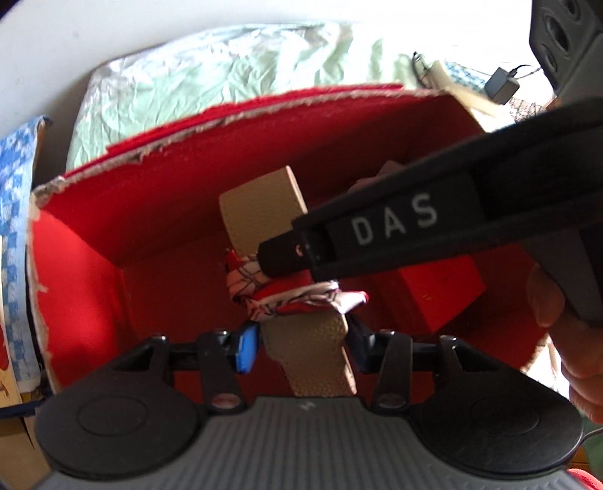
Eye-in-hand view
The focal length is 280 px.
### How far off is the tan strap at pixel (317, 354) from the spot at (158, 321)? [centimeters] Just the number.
16.6

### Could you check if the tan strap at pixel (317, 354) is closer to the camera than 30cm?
Yes.

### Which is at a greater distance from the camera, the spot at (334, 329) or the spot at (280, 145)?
spot at (280, 145)

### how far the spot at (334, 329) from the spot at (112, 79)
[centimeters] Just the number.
45.3

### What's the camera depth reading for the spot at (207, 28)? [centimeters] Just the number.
34.5

